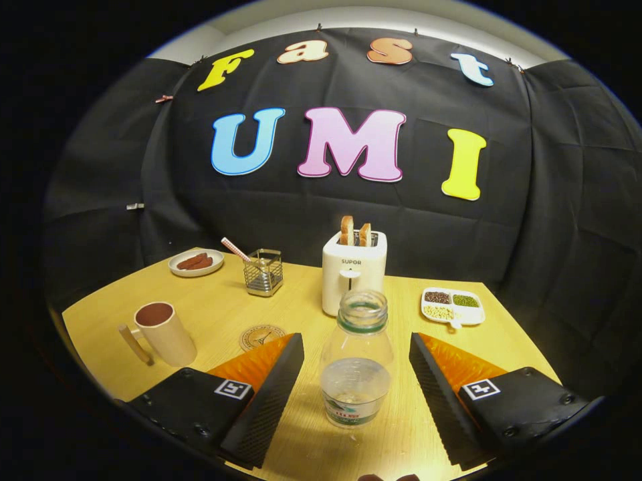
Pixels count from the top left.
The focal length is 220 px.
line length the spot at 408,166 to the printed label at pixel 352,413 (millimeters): 745
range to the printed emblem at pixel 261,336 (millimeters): 337
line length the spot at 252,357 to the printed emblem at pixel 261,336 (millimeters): 266
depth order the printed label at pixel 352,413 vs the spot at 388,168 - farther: spot at 388,168
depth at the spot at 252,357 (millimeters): 105
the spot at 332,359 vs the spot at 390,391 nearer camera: spot at 332,359
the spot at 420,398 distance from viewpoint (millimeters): 199
